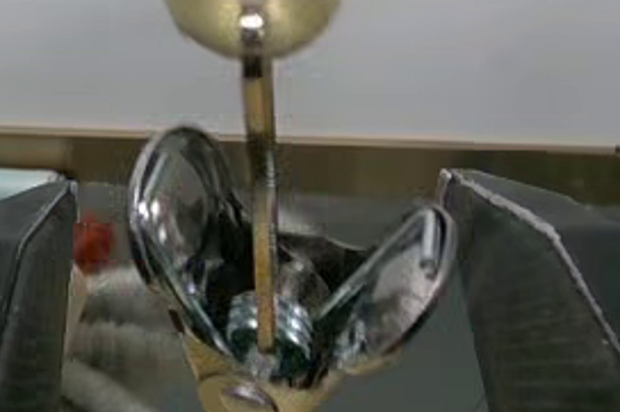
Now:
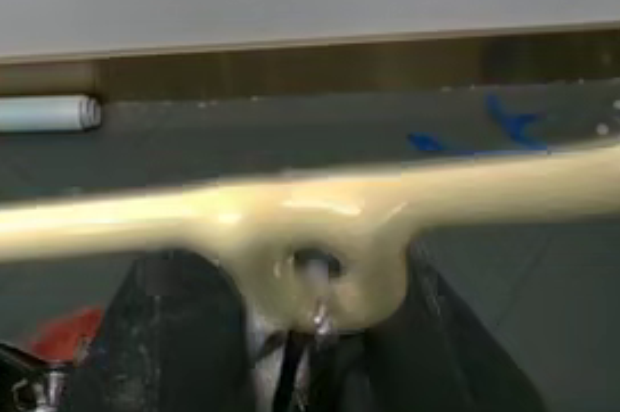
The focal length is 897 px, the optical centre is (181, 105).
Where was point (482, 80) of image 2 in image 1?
hidden
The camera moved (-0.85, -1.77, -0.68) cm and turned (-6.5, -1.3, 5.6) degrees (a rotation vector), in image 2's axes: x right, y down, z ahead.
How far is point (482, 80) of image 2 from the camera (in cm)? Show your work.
Same point in image 1: hidden, so can't triangulate
Depth ≈ 107.8 cm
